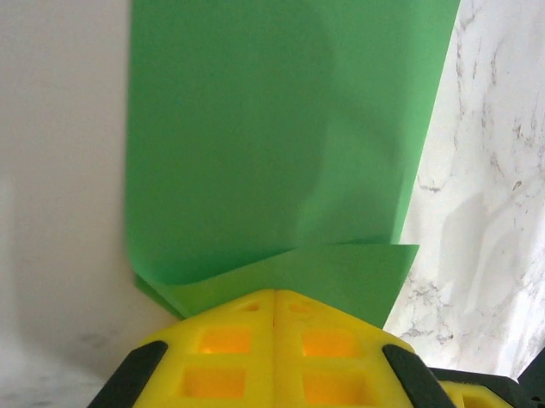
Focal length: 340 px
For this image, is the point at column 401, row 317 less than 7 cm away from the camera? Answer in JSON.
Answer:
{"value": false}
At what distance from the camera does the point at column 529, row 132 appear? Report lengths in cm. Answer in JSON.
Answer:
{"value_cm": 20.4}
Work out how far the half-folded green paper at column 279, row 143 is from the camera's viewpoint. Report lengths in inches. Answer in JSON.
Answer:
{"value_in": 3.2}
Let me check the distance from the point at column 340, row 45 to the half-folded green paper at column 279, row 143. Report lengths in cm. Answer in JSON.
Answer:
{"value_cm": 3.0}
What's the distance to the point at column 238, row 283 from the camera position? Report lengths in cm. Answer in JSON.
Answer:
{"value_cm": 8.3}
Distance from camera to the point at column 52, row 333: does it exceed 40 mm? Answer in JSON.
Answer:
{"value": true}
